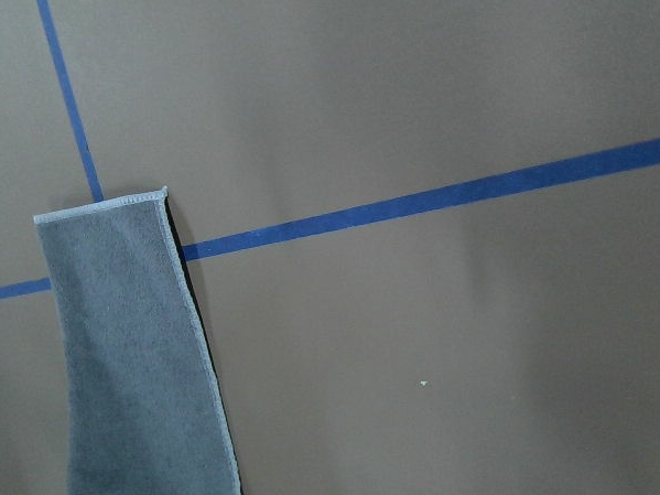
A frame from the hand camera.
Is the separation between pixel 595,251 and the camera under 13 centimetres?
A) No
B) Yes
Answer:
A
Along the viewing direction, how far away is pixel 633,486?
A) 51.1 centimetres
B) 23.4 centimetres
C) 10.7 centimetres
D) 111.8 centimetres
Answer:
B
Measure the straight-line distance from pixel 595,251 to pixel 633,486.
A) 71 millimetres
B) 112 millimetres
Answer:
B
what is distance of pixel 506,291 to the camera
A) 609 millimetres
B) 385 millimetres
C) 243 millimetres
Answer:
C
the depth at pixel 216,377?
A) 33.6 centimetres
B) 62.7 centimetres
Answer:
A
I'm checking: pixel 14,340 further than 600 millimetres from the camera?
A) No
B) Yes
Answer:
A
